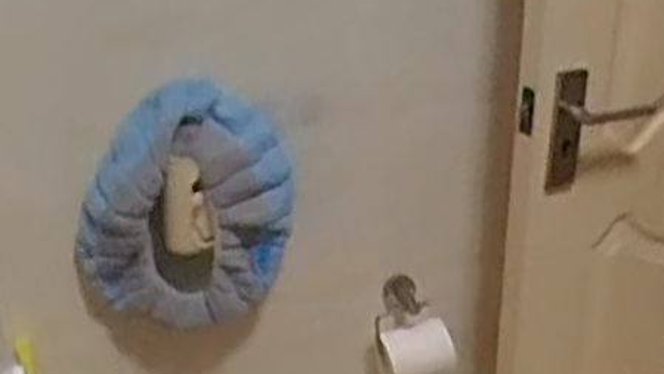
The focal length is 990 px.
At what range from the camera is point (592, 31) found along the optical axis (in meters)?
1.305

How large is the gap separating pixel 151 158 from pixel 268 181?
0.175m

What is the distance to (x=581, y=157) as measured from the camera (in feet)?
4.628

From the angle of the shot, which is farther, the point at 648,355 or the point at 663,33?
the point at 648,355

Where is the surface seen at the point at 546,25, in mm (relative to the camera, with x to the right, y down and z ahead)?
(271, -203, 1276)

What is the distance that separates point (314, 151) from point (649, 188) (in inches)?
20.23

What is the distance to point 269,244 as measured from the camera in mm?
1513

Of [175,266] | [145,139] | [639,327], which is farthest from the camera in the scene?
[639,327]

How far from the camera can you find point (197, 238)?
1.477 meters

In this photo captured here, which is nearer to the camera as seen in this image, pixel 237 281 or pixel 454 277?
pixel 237 281

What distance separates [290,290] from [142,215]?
0.486 m

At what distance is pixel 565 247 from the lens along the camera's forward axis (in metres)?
1.484

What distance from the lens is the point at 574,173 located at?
141.8 cm

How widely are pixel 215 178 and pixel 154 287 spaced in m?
0.209

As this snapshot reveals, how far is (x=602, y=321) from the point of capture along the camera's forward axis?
1.609 meters

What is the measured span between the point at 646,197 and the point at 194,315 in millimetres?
713

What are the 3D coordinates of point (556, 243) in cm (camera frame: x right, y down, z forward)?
(33.0, 8.3, 147.5)

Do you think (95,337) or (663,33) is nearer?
(663,33)

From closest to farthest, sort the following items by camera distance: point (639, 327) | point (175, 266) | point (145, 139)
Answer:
point (145, 139) < point (175, 266) < point (639, 327)

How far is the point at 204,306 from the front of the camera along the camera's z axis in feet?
5.029

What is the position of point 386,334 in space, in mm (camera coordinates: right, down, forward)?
(90, 244, 1635)

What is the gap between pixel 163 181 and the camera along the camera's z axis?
1.423 metres

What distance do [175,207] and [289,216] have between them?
0.184 metres
